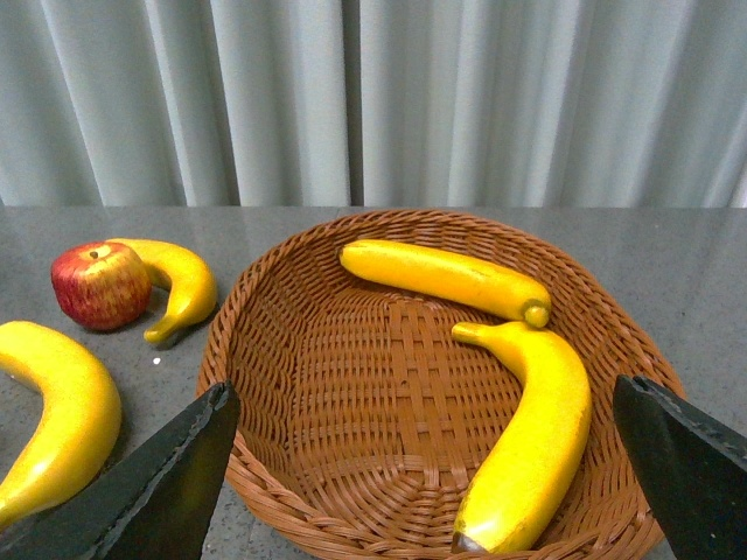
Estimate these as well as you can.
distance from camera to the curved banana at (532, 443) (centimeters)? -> Around 23.0 centimeters.
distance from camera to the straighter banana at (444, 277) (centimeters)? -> Around 38.0 centimeters.
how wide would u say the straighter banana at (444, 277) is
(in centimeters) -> Maybe 4.0 centimeters.
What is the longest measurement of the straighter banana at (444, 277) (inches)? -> around 6.9 inches
